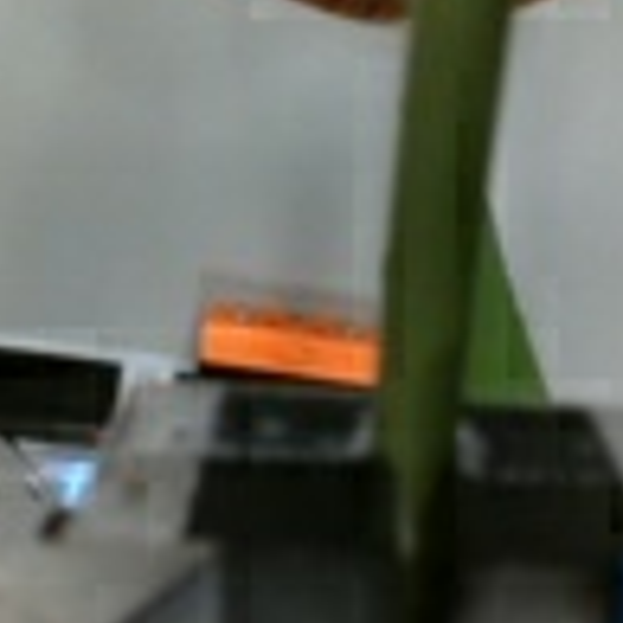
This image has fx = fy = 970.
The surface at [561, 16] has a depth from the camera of 28.6 centimetres.
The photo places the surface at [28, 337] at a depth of 32.1 centimetres.
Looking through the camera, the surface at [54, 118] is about 29.3 centimetres away.
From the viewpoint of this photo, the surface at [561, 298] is 32.2 centimetres away.
